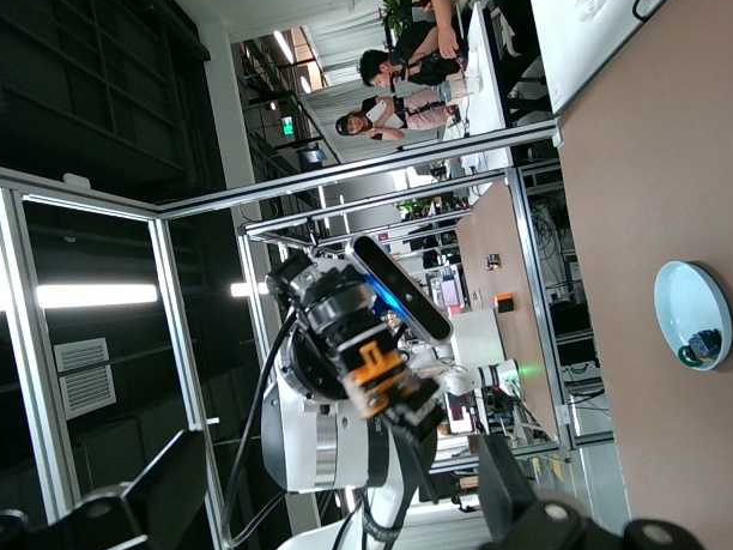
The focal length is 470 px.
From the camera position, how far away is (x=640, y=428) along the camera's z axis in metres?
1.064

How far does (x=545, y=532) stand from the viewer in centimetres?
9.7

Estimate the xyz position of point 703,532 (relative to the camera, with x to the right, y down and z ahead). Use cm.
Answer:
(64.9, 49.6, 87.0)

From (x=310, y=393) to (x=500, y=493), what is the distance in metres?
0.274

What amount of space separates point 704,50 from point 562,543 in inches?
30.47

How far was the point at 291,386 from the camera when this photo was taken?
1.256ft

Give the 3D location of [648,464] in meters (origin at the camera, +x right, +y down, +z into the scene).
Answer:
(0.658, 0.442, 1.056)

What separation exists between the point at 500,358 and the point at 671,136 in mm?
2033

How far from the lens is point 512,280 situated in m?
2.225

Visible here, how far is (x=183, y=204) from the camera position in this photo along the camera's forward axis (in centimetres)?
134.4

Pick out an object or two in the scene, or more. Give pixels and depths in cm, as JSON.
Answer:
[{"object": "switch", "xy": [504, 303], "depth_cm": 232.7}]

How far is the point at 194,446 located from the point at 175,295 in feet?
4.458

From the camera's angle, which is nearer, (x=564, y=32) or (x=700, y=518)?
(x=700, y=518)

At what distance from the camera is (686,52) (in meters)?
0.662

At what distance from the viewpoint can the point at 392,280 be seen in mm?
366

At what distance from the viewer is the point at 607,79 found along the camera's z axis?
0.915 meters

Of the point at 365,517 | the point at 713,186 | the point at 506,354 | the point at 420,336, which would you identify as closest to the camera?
the point at 420,336

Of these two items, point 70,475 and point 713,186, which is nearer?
point 713,186
